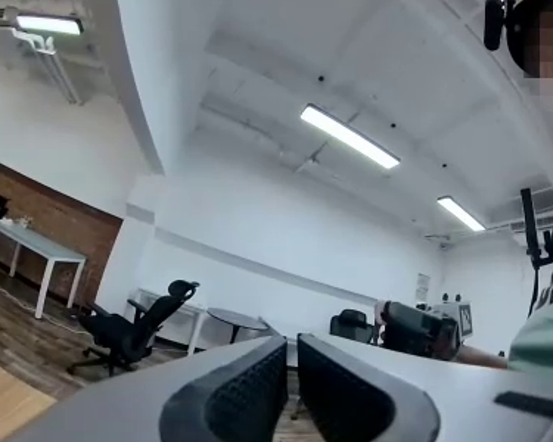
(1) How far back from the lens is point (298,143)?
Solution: around 3.13 m
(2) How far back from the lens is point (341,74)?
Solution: around 2.11 m
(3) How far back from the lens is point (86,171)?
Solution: around 2.57 m
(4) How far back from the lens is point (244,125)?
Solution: around 2.93 m
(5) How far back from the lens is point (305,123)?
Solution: around 2.81 m
